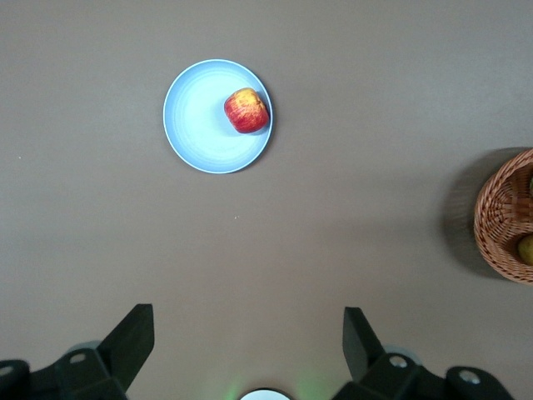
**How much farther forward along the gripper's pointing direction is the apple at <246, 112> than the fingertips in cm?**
approximately 37.4 cm

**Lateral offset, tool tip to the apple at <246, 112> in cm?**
left by 2.6 cm

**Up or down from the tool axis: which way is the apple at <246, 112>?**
up

